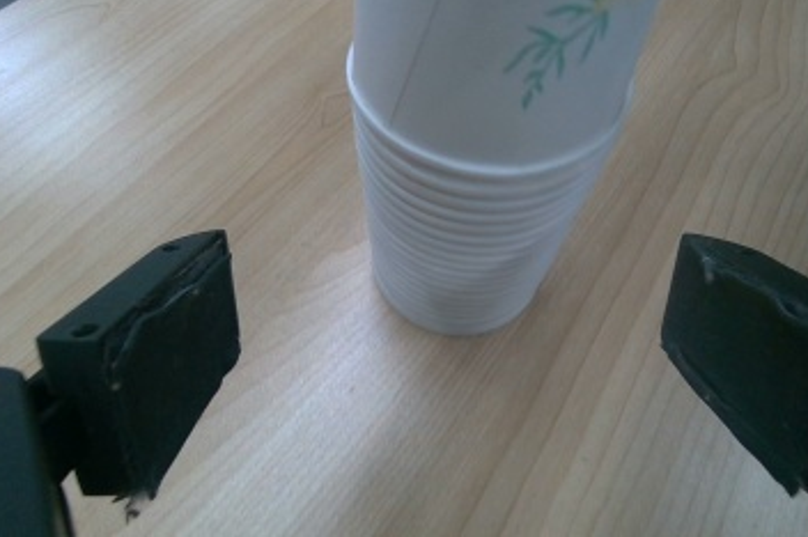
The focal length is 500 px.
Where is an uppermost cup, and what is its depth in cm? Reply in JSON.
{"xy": [492, 72], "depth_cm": 9.8}
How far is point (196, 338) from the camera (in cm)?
8.4
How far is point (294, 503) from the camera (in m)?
0.172
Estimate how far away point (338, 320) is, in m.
0.203
